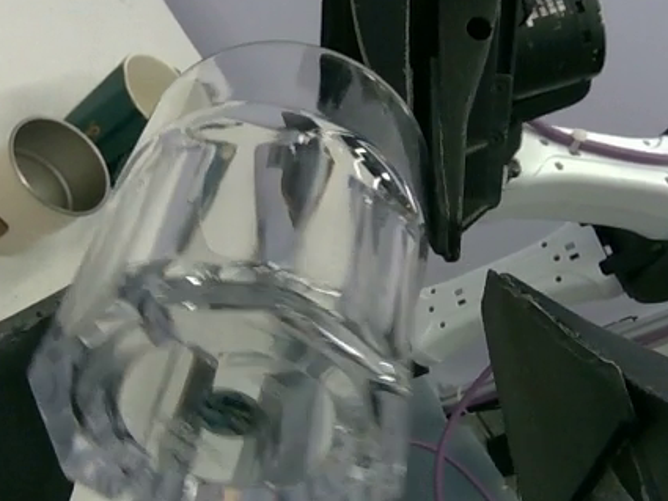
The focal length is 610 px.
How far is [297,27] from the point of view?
81.8 centimetres

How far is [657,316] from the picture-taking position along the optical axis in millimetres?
840

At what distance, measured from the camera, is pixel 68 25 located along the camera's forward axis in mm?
611

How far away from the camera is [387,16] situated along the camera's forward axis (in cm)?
18.8

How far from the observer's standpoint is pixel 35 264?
464 mm

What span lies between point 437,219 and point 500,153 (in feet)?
0.256

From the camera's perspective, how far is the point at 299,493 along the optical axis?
10.4 centimetres

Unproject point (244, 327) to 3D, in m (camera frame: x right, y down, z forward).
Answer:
(-0.013, 0.011, 0.090)

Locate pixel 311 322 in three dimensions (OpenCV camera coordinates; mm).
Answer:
(-3, 10, 91)

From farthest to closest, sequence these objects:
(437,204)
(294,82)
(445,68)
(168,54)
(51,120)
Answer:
1. (168,54)
2. (51,120)
3. (445,68)
4. (437,204)
5. (294,82)

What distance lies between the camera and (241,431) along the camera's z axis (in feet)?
0.322

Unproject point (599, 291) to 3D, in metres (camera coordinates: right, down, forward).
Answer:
(0.216, 0.033, 0.502)

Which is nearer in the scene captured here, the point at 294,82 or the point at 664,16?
the point at 294,82

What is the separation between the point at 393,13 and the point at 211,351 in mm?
137

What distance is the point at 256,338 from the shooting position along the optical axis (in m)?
0.091

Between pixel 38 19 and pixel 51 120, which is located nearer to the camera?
pixel 51 120

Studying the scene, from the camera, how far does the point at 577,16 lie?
27.5 centimetres

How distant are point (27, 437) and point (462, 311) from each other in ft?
1.587

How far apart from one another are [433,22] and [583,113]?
0.654 meters

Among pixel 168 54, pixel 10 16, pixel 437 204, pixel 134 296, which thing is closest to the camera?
pixel 134 296

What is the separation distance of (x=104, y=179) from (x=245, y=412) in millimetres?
394

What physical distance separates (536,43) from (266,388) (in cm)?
23.9
